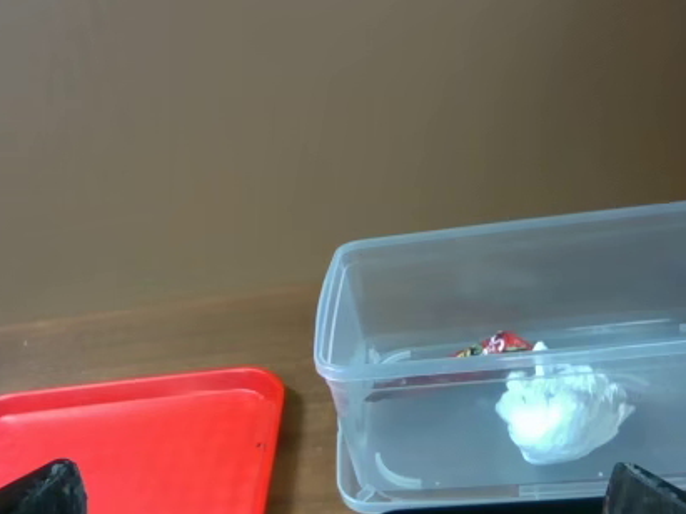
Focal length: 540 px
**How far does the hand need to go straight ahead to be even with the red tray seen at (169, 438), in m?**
0.257 m.

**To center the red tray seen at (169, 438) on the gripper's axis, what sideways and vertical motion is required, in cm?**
Left: 13.6 cm / down: 20.5 cm.

